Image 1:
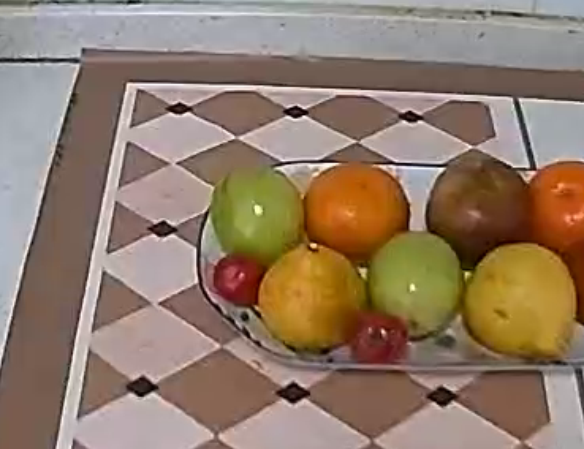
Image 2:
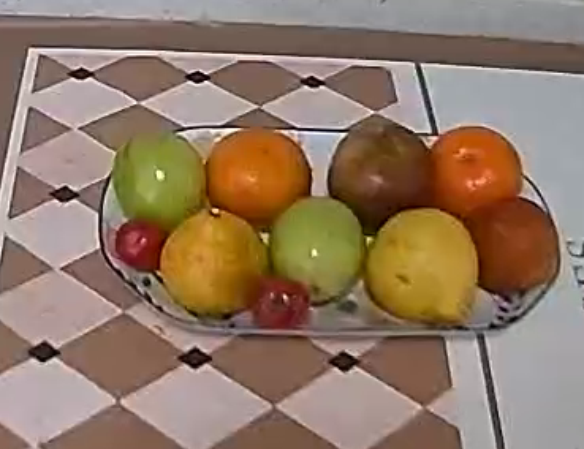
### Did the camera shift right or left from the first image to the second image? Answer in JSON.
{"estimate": "right"}

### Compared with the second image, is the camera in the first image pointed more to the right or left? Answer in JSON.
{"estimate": "left"}

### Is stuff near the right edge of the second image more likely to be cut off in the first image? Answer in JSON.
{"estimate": "yes"}

